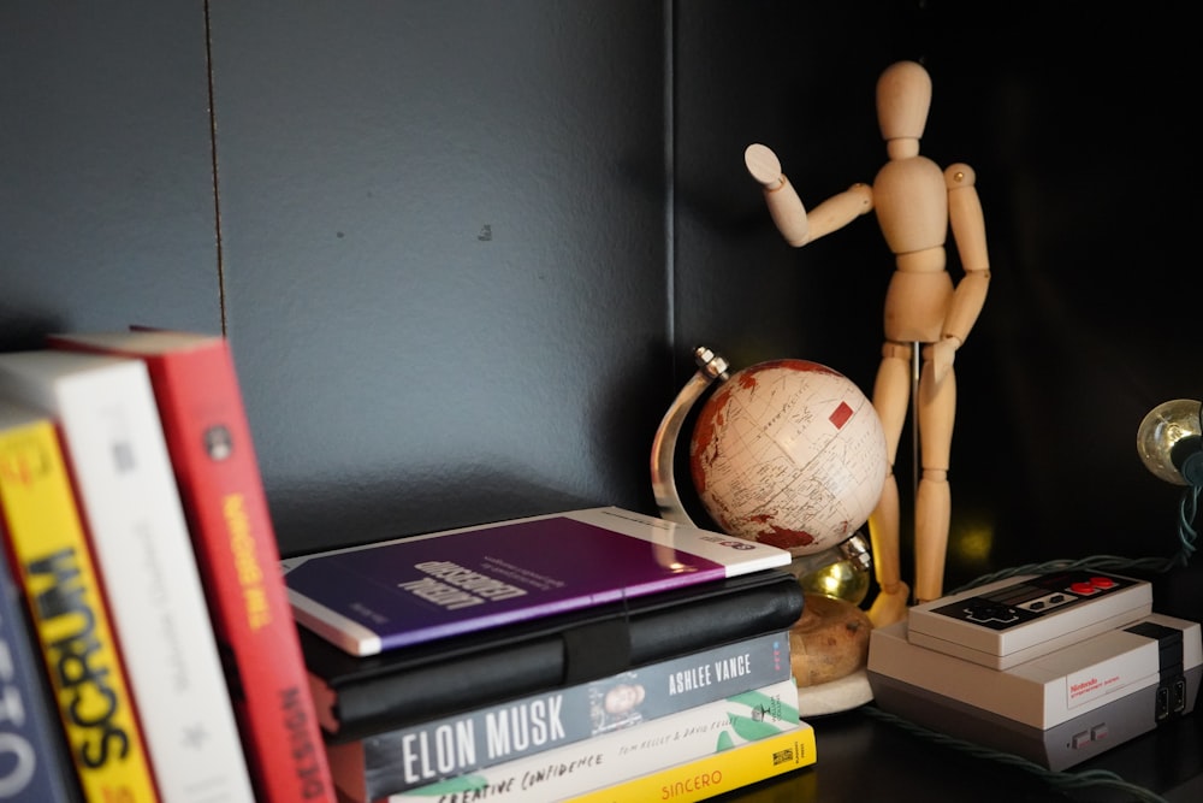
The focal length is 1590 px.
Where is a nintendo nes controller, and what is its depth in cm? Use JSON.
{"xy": [1027, 616], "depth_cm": 73.0}
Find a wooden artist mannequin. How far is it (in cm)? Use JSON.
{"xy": [908, 312], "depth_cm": 82.4}
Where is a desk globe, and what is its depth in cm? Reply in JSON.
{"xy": [788, 456], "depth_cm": 73.9}
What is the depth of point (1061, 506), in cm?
84.8
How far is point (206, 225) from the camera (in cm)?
69.6
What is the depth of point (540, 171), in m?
0.782
